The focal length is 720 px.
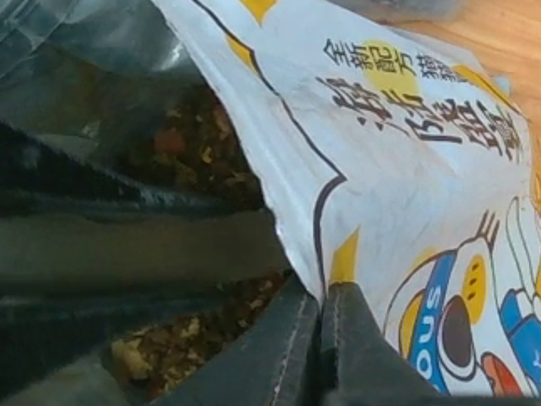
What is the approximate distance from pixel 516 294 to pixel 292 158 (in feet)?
0.441

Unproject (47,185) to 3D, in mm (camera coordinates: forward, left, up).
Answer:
(178, 52, 4)

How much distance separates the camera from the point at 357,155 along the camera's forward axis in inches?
6.37

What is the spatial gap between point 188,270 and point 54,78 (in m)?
0.070

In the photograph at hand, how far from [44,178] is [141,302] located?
0.045 m

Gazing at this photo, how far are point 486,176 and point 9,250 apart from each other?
136 millimetres

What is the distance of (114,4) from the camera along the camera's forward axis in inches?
8.28

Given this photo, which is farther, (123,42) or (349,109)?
(123,42)

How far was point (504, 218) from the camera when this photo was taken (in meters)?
0.234

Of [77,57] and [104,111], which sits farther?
[104,111]

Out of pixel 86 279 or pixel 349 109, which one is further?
pixel 86 279

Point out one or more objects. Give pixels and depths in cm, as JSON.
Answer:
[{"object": "printed bag", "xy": [404, 141], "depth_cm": 18.6}]

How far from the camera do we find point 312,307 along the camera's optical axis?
0.125 meters

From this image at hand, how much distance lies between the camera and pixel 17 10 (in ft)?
0.656

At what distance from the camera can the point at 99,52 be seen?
0.730ft

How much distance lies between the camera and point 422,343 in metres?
0.182

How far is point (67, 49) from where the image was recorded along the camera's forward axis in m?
0.218

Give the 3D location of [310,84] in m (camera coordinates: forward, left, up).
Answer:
(0.175, -0.010, 0.029)
